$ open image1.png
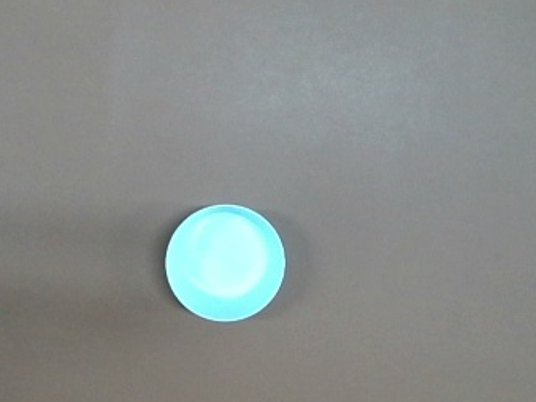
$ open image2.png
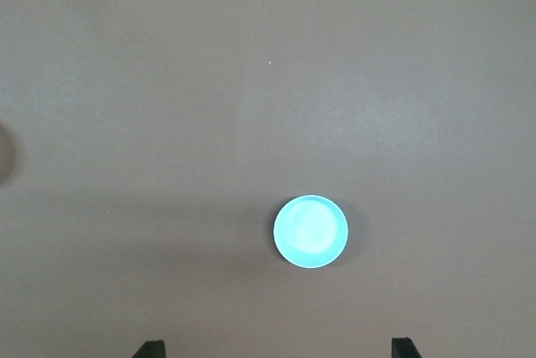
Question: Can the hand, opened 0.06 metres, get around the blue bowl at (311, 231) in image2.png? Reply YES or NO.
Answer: NO

